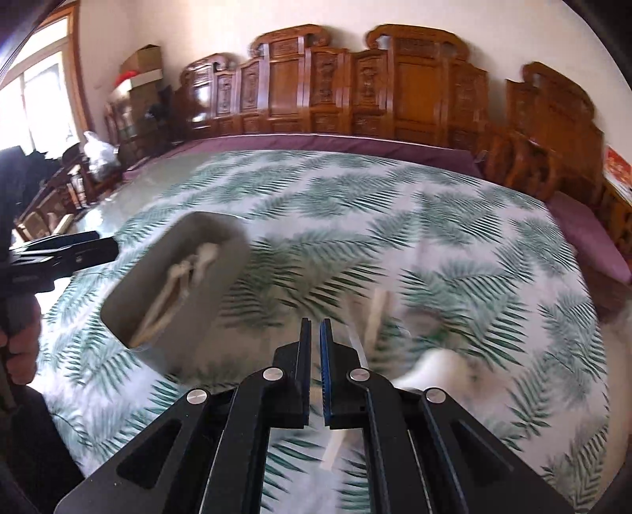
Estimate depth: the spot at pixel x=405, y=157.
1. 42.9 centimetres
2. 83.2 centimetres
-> 2.
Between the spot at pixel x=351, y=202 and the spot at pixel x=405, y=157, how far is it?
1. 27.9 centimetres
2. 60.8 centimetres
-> 2.
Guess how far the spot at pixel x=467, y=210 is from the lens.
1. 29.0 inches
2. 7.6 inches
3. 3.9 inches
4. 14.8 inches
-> 4.
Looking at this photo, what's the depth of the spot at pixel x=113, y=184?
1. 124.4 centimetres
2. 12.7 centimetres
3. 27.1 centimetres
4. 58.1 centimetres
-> 1.
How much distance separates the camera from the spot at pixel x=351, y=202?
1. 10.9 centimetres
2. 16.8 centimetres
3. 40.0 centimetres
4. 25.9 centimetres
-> 3.
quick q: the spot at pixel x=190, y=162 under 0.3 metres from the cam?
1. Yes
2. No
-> 2.
